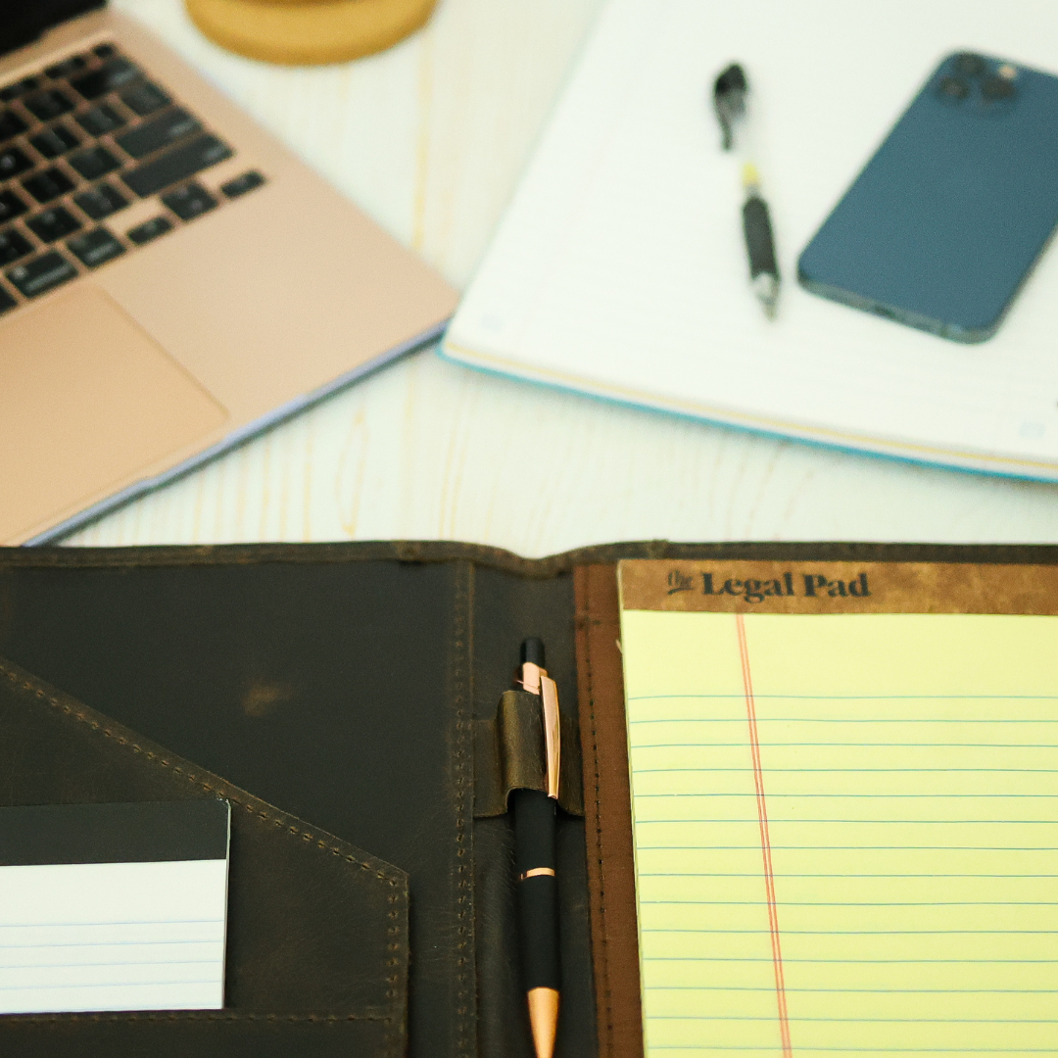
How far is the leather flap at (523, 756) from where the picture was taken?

449 millimeters

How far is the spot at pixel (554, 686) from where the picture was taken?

466 millimeters

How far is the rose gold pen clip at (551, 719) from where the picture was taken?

456 millimeters

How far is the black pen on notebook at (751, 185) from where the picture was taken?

567 millimeters

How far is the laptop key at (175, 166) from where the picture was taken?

570 millimeters

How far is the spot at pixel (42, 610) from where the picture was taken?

469 millimeters

